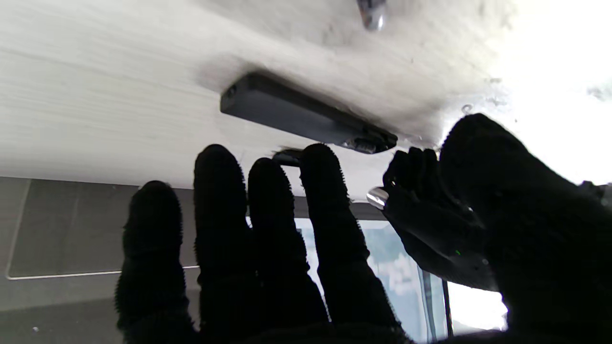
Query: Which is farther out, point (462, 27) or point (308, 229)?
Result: point (308, 229)
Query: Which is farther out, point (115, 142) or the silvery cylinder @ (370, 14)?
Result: point (115, 142)
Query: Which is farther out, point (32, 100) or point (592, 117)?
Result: point (592, 117)
